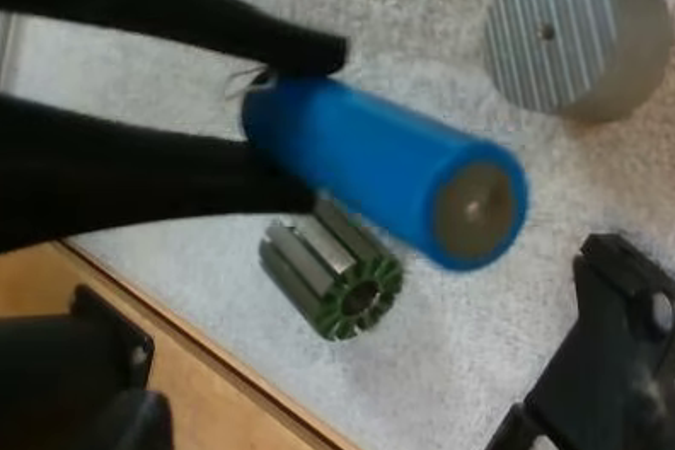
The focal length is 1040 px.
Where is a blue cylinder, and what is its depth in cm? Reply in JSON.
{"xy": [442, 188], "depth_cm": 13.9}
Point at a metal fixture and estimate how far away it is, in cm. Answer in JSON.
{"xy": [578, 29], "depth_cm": 30.5}
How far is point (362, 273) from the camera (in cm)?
37.3
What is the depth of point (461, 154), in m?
0.14
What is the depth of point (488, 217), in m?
0.14
